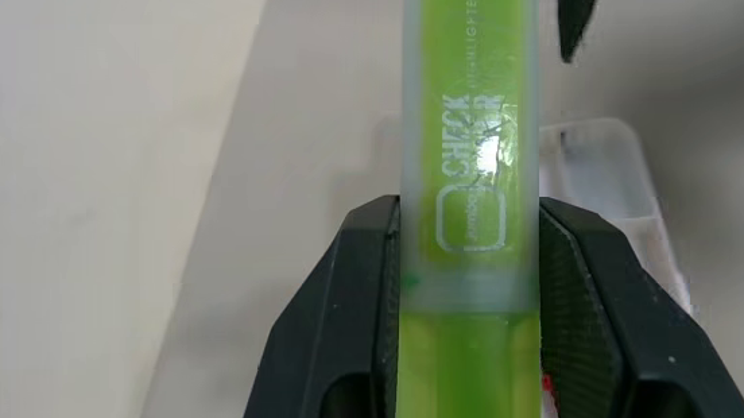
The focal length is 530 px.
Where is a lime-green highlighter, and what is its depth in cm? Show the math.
Position in the image: (468, 403)
Opposite edges: (402, 192), (537, 192)
Size in the image = 537 - 402 = 135 px
Actual size ≈ 2.4 cm
Depth = focal length · actual size / size in the image = 530 · 2.4 / 135 = 9.4 cm
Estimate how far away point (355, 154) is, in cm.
31.9
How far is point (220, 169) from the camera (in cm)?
34.3
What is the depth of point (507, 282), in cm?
9.1
